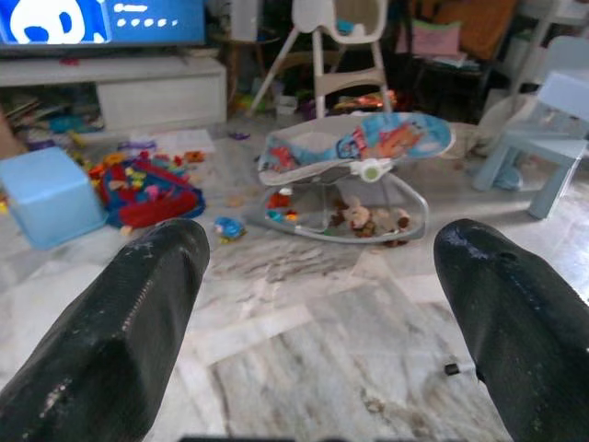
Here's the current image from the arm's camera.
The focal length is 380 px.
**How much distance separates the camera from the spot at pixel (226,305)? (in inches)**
The camera sees the spot at pixel (226,305) at a depth of 40.1 in.

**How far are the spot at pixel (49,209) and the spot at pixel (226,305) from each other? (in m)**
The real-world distance between the spot at pixel (49,209) and the spot at pixel (226,305) is approximately 0.603 m.

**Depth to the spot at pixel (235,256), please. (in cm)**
The spot at pixel (235,256) sits 116.1 cm from the camera.

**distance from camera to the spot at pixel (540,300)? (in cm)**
From where the picture was taken, the spot at pixel (540,300) is about 6.5 cm away.

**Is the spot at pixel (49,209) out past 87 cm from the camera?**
Yes.

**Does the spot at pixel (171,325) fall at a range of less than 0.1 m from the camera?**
Yes.

